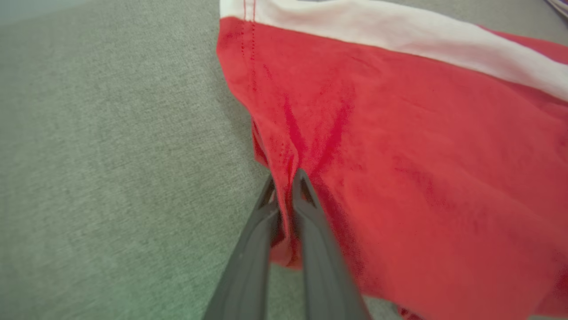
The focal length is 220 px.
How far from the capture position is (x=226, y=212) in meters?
0.11

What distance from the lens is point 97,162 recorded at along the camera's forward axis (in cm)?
11.5

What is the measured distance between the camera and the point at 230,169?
12.4 cm

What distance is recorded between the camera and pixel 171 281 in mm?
100

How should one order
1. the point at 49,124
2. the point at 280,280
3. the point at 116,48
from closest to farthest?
the point at 280,280
the point at 49,124
the point at 116,48

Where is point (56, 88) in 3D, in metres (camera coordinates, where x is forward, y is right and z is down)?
(0.131, -0.149, -0.053)

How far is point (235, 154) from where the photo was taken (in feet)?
0.42

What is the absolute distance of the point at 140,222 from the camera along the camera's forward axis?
0.11m

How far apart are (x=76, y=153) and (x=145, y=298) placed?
8.8 centimetres

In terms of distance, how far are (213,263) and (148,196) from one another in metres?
0.05

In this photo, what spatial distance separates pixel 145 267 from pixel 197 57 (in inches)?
5.48

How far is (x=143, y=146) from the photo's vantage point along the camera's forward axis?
0.399ft

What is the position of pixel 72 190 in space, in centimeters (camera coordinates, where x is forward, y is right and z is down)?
(10.7, -11.2, 1.1)

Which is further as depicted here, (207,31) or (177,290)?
(207,31)

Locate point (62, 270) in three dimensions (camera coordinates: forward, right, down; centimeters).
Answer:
(9.4, -10.4, 4.7)

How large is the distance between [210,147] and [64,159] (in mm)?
80

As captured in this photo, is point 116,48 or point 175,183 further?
point 116,48

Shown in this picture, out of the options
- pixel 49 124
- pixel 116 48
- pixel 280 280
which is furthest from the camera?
pixel 116 48

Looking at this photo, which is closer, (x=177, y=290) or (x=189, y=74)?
(x=177, y=290)

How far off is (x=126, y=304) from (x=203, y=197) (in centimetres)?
5.8

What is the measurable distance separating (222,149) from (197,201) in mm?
33

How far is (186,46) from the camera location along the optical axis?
157 mm

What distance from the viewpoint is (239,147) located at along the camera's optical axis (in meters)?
0.13
